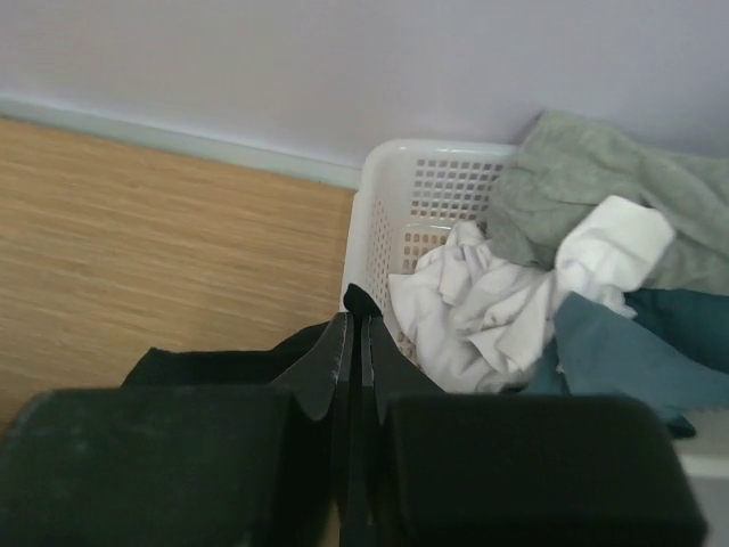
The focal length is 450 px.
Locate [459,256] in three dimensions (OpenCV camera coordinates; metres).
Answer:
(0.096, -0.017, 0.460)

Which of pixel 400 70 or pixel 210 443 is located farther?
pixel 400 70

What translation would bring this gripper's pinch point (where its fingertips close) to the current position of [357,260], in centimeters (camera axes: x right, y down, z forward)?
(-0.5, -2.8, 22.4)

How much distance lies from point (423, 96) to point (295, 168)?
19.1cm

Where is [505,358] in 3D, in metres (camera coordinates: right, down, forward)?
(0.116, 0.071, 0.372)

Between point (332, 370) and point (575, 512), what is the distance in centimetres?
7.0

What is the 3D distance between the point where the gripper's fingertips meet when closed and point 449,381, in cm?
27.3

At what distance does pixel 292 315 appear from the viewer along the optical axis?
1.527ft

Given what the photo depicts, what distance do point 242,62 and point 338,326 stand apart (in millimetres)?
379

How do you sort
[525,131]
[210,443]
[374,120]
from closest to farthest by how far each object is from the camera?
[210,443] → [525,131] → [374,120]

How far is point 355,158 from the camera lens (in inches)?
20.55

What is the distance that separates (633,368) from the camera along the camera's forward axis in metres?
0.319

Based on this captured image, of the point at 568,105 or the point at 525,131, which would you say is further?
the point at 525,131

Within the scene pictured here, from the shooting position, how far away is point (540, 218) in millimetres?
391

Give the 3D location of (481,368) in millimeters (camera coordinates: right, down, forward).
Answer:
(100, 83, 388)

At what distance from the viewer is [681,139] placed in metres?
0.381

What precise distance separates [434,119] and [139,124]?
1.234 ft

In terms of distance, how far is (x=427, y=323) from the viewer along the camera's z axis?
432 millimetres

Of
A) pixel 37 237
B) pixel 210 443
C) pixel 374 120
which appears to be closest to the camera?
pixel 210 443

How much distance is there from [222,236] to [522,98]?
335 millimetres

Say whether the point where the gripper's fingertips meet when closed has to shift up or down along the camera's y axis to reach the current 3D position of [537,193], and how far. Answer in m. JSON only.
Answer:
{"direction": "up", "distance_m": 0.088}

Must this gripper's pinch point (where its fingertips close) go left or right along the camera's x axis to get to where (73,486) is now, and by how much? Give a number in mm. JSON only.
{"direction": "left", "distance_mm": 17}

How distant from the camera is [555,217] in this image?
15.25 inches

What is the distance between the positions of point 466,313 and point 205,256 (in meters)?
0.286

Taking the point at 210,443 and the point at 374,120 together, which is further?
the point at 374,120

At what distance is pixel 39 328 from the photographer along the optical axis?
46.0 centimetres

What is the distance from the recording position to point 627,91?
1.153ft
